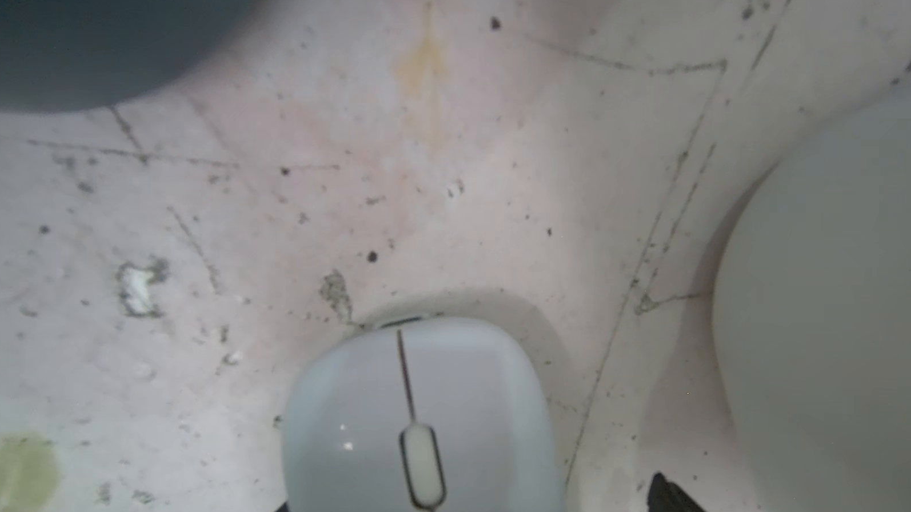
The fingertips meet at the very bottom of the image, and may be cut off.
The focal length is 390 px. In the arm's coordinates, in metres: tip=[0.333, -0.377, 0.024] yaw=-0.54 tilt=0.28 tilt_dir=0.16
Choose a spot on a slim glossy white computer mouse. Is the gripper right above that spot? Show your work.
Slim glossy white computer mouse: pixel (421, 479)
Where the gripper would land: (487, 508)
Gap right in the picture ≈ -0.015 m
Gap up in the picture ≈ 0.021 m
Picture right, in the arm's axes = (cos(yaw), sin(yaw)) = (cos(-0.54), sin(-0.54)) = (0.858, -0.514)
Picture up, in the arm's axes = (-sin(yaw), cos(yaw)) = (0.514, 0.858)
Move = gap right × picture right + gap up × picture up = -0.015 × (0.858, -0.514) + 0.021 × (0.514, 0.858) = (-0.002, 0.026) m
New position = tip + move = (0.333, -0.377) + (-0.002, 0.026) = (0.331, -0.351) m
Length of the move = √((-0.002)² + 0.026²) = 0.026 m
Lined up (within 0.02 m)? 0.026 ≥ 0.02, so no
